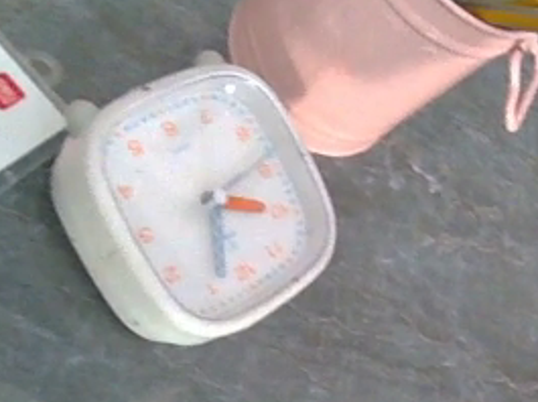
To correct an aim that landed on the white dial timer when the pink cup was the target, which way in the image should it move, left or right? Answer: right
After rotating the picture a whole turn, is the pink cup on the right or left of the white dial timer? Answer: right
